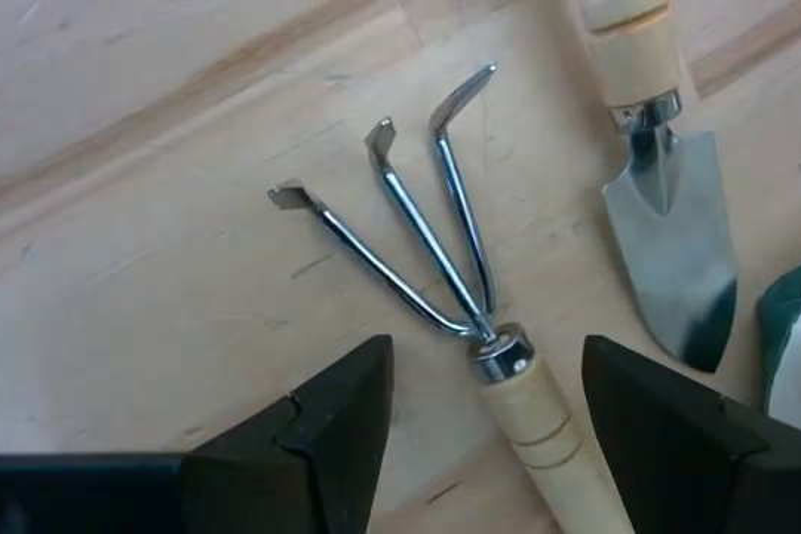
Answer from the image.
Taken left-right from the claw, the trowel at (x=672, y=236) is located 2.0 inches right.
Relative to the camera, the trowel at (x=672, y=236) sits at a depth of 5.1 inches.
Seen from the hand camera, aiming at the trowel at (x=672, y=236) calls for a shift up.
